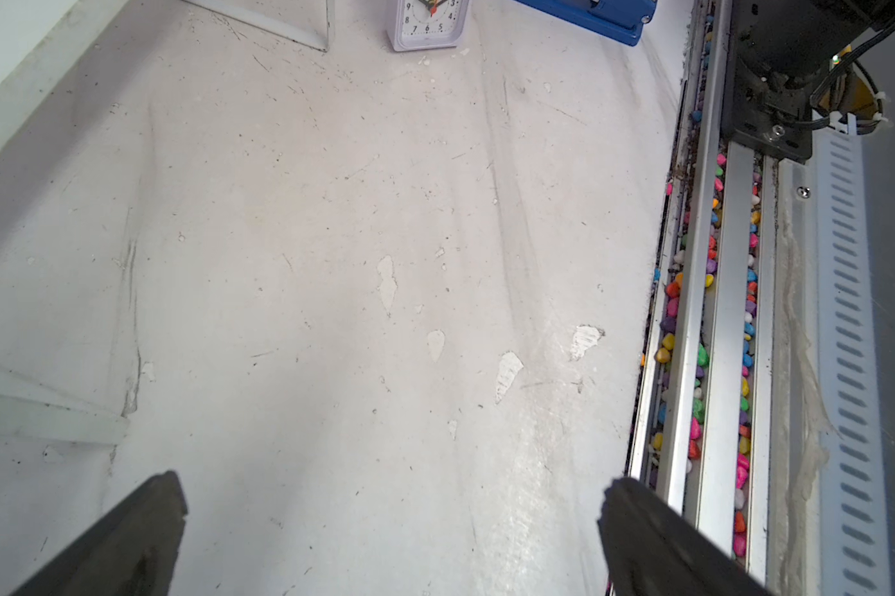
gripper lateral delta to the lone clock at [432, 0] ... Right: 2.5 centimeters.
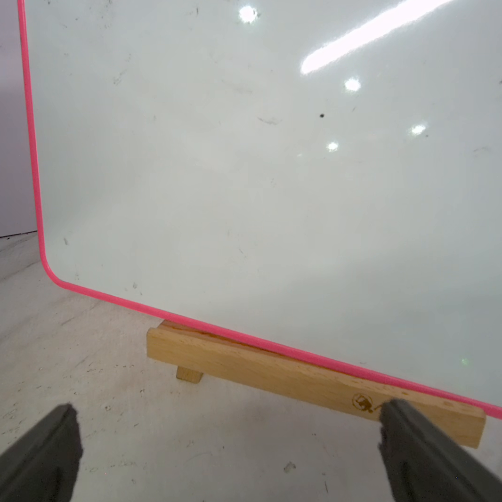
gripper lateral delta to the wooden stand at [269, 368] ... Right: 2.4 centimeters.
